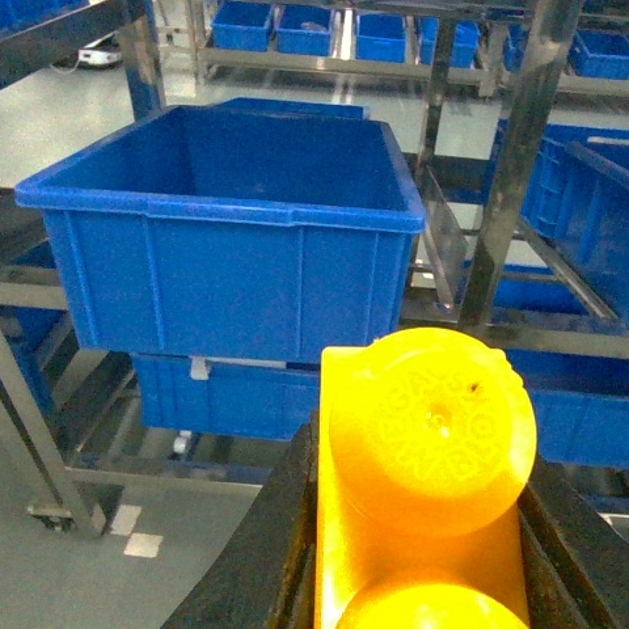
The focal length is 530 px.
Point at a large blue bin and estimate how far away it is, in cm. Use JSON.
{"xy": [226, 229], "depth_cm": 47.2}
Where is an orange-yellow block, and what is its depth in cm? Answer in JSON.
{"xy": [427, 452], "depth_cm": 6.8}
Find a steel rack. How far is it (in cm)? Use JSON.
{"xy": [513, 146], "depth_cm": 54.3}
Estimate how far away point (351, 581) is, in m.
0.071
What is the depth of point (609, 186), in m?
0.740
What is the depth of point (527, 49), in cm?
49.4
